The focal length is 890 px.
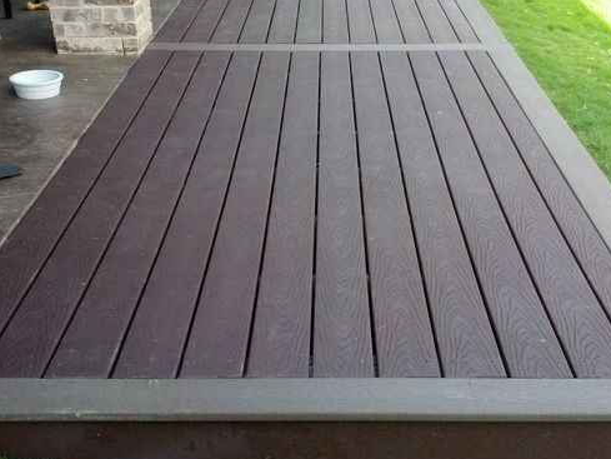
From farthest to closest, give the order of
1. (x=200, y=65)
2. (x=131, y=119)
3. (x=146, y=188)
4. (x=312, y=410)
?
(x=200, y=65), (x=131, y=119), (x=146, y=188), (x=312, y=410)

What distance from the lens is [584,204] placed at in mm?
2660

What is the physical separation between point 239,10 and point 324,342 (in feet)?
11.0

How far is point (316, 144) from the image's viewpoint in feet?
10.2

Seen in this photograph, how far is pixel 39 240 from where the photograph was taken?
8.08 feet

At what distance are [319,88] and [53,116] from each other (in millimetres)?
1078

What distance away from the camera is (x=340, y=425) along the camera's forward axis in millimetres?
1791

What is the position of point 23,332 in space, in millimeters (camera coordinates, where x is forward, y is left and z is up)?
(2056, 643, -233)

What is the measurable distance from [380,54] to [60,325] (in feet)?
8.30

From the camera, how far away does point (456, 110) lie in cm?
344

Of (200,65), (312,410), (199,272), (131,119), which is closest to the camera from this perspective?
(312,410)

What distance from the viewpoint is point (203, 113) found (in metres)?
3.42

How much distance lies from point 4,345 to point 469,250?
119cm

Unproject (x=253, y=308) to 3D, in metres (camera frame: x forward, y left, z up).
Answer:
(2.13, 0.12, -0.19)

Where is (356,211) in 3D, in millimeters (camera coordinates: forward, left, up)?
(2619, -152, 52)

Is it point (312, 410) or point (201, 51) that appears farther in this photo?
point (201, 51)

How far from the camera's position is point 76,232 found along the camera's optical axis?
2508mm

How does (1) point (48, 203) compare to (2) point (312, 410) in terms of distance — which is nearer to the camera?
(2) point (312, 410)

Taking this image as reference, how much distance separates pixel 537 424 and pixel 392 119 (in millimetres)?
1793

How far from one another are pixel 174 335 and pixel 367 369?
0.45 m

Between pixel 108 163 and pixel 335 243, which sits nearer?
pixel 335 243

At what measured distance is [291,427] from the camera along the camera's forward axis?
5.90 feet

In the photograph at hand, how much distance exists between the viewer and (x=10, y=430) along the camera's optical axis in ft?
6.01
